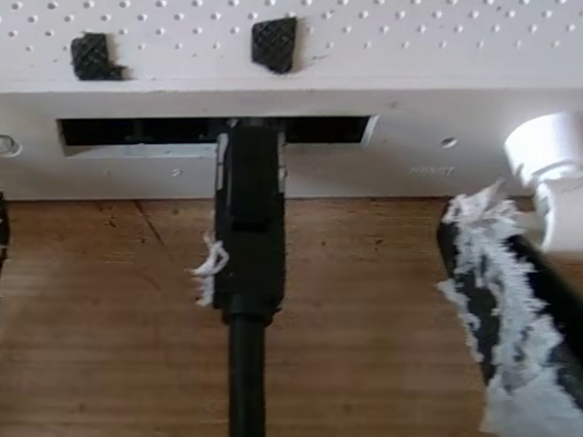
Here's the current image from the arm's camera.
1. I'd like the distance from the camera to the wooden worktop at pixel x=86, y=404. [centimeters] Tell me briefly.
Roughly 11.3 cm.
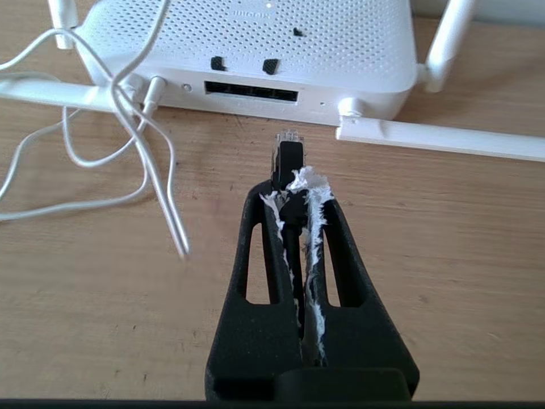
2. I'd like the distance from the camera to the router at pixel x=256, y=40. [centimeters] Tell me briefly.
Roughly 21.7 cm.
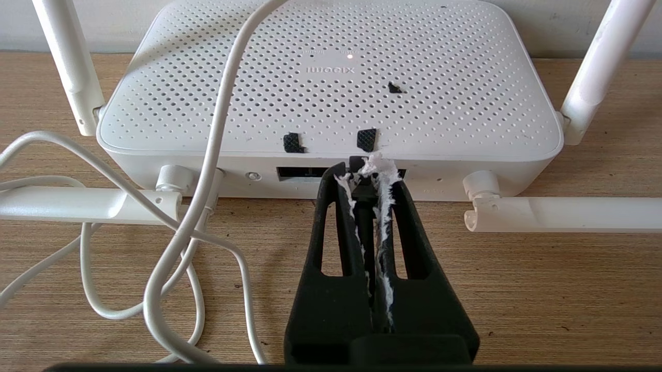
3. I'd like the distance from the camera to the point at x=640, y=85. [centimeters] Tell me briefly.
Roughly 20.5 cm.
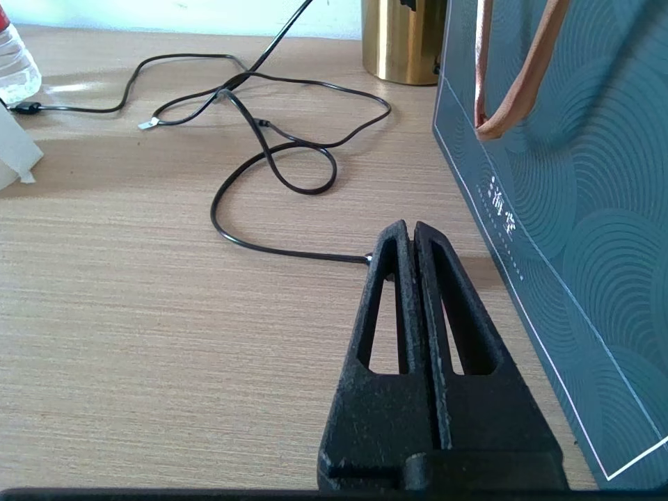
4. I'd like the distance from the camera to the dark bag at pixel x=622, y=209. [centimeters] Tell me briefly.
Roughly 16.3 cm.
